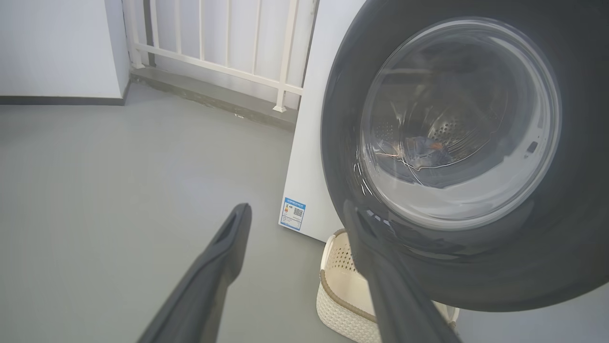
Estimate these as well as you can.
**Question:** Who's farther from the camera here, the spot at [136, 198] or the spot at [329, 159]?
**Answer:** the spot at [136, 198]

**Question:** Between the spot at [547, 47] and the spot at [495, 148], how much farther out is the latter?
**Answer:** 12.8 cm

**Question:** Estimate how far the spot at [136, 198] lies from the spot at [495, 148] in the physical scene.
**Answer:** 95.6 cm

